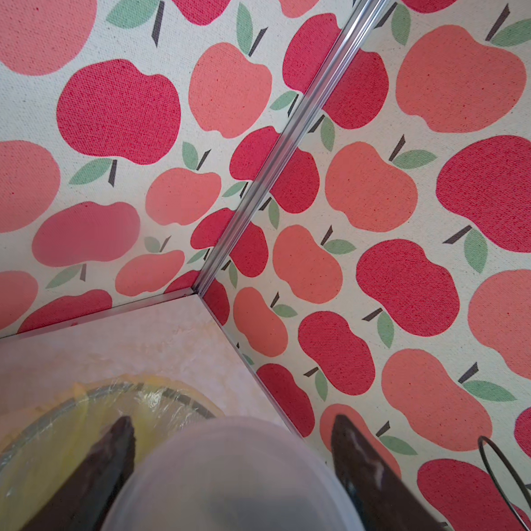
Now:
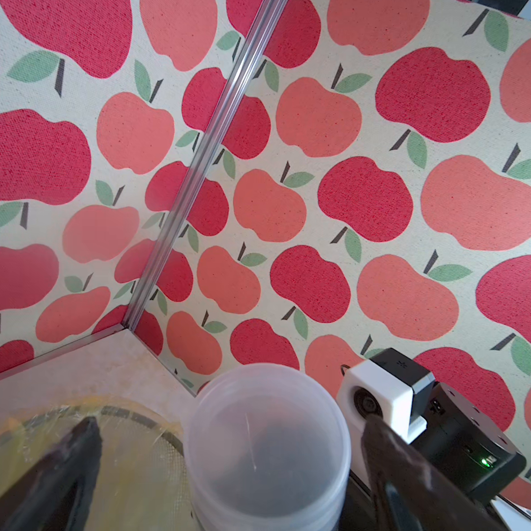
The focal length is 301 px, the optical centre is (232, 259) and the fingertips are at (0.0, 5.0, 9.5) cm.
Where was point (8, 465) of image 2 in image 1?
[70, 432]
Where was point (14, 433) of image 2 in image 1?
[77, 402]
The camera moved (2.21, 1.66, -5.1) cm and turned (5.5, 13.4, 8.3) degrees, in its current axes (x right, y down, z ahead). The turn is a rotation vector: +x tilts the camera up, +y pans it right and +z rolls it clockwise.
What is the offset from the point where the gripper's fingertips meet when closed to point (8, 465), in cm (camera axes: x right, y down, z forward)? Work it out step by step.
In image 1: (70, 432)
Lens distortion: small
Corrected for the turn = (70, 432) rotated by (-5.5, -13.4, -8.3) degrees = (-15, 542)
Shift in y = 542 − 465 = 77 px
Pixels from centre = 542 − 259 = 283 px
Depth = (focal length × move down − pixels from centre × move ahead) / shift = (301 × 1.66 − 283 × (-5.1)) / 77 = (499.66 − (-1443.3)) / 77 = 1942.96 / 77 = 25.2 cm
Right of the camera ≈ -18.8 cm
Down from the camera ≈ 16.2 cm
From the fingertips = (right, down, depth) − fingertips = (-18.8, 16.2, 25.2) − (0.0, 5.0, 9.5) = (-18.8, 11.2, 15.7) cm
Would the fingertips close on that exact spot? no
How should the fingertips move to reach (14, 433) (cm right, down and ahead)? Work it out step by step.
In image 1: (77, 402)
Lens distortion: small
Corrected for the turn = (77, 402) rotated by (-5.5, -13.4, -8.3) degrees = (-8, 500)
Shift in y = 500 − 433 = 67 px
Pixels from centre = 500 − 259 = 241 px
Depth = (focal length × move down − pixels from centre × move ahead) / shift = (301 × 1.66 − 241 × (-5.1)) / 67 = (499.66 − (-1229.1)) / 67 = 1728.76 / 67 = 25.8 cm
Right of the camera ≈ -18.8 cm
Down from the camera ≈ 13.9 cm
From the fingertips = (right, down, depth) − fingertips = (-18.8, 13.9, 25.8) − (0.0, 5.0, 9.5) = (-18.8, 8.9, 16.3) cm
Would the fingertips close on that exact spot? no
